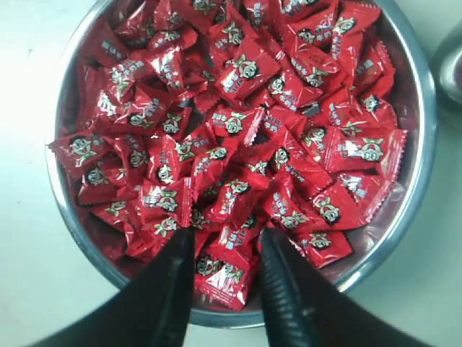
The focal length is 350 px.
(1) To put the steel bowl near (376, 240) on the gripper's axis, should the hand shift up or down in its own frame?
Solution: Shift down.
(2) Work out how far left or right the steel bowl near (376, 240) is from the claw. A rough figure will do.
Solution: About 8 centimeters right, I think.
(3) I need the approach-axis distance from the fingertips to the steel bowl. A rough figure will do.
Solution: I'd say 6 centimeters.
